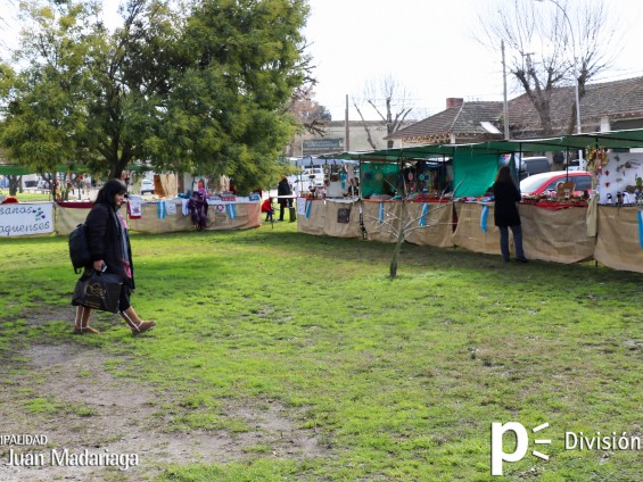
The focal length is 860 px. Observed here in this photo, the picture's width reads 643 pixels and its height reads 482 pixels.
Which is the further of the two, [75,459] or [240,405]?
[240,405]

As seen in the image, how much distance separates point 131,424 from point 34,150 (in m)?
19.9

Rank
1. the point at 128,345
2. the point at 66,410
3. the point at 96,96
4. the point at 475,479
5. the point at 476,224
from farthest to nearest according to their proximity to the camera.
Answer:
the point at 96,96 > the point at 476,224 > the point at 128,345 > the point at 66,410 > the point at 475,479

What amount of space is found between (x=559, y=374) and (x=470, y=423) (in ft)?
5.19

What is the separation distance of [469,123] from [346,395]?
151 ft

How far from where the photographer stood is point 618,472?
496 centimetres

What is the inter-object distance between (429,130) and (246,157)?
30.2m

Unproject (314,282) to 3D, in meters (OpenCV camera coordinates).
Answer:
(-0.11, 0.66, 13.78)

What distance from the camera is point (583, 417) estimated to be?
19.5ft

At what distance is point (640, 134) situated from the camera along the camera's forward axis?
13807 millimetres

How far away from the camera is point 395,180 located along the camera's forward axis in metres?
22.3

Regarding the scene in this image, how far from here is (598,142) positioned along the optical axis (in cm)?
1522

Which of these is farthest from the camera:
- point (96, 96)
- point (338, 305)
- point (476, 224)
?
point (96, 96)

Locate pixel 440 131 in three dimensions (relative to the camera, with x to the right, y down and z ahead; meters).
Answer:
(7.21, -6.63, 51.68)

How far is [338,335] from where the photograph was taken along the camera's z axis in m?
9.24

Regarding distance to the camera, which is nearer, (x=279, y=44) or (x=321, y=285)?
(x=321, y=285)

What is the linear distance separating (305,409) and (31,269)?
11343 mm

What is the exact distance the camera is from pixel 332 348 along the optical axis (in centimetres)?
859

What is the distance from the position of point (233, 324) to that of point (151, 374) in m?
2.52

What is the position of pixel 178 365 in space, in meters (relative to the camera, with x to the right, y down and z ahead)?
(-1.33, 1.15, 8.01)

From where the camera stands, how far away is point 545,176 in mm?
22252

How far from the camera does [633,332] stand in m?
8.81

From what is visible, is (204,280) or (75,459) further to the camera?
(204,280)
